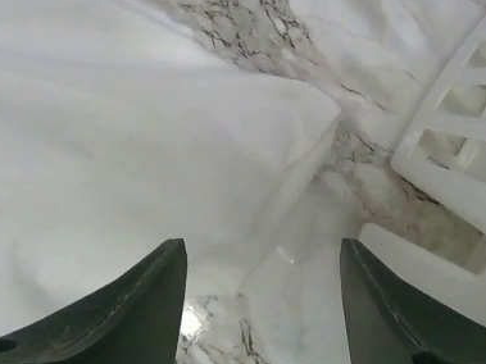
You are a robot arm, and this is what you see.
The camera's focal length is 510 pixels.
forward end effector travel left to the white fabric @ (x=55, y=133) (centimeters) = 7
the white fabric @ (x=55, y=133) side relative to gripper (left/right) = left
